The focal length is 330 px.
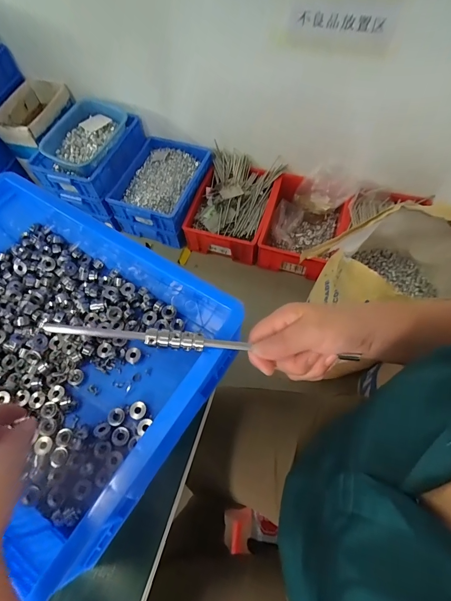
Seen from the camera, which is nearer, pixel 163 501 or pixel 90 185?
pixel 163 501

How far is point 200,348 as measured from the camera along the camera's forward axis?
31.6cm

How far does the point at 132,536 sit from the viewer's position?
35.3 centimetres

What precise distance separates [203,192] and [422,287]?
3.188 ft

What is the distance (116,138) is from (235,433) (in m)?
1.391

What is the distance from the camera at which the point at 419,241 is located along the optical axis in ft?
2.954

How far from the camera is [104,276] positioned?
48.2cm

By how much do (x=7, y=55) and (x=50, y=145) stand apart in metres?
0.470

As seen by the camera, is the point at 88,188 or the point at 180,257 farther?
the point at 180,257

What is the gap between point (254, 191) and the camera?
4.755 feet

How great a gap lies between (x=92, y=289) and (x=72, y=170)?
1.129 meters

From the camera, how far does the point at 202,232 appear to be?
1342mm

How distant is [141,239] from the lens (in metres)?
1.543

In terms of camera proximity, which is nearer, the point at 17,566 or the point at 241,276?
the point at 17,566

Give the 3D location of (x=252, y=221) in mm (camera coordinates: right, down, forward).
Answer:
(107, -321, 1347)

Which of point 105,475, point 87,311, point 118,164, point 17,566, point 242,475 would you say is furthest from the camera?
point 118,164

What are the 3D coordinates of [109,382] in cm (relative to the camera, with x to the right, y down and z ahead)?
(-14.6, 10.3, 42.1)

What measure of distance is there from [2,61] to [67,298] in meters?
1.614

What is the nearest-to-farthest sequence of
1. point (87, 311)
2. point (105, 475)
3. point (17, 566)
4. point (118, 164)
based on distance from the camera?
point (17, 566) < point (105, 475) < point (87, 311) < point (118, 164)

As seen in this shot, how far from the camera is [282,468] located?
22.64 inches

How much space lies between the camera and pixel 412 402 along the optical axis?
257 millimetres

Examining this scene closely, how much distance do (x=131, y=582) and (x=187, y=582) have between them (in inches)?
8.70

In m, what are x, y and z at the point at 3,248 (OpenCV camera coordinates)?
(-0.341, -0.080, 0.510)
